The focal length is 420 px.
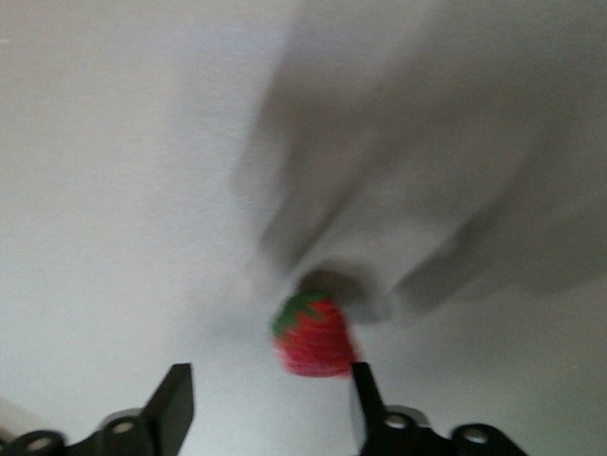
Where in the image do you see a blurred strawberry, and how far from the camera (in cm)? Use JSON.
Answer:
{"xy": [317, 338], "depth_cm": 15.7}

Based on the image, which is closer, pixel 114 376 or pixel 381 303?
pixel 381 303

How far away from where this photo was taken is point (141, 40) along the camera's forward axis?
130mm

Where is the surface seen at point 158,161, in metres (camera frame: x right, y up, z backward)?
(-0.054, 0.025, -0.155)

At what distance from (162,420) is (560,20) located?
0.488 ft

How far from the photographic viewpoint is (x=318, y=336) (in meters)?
0.16

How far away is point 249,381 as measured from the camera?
0.22 m

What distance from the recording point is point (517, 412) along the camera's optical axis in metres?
0.18

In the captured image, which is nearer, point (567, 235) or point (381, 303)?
point (567, 235)

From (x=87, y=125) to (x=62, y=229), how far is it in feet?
0.20

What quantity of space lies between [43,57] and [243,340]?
0.466 feet

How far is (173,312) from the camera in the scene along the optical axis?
8.06 inches

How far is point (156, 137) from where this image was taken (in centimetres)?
14.9

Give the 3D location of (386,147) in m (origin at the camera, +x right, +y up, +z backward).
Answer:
(0.026, 0.025, -0.130)

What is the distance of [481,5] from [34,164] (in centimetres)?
17.3

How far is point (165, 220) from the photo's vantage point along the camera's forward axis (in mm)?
171

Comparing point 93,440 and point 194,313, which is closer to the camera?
point 93,440

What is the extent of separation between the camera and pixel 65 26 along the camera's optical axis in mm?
133
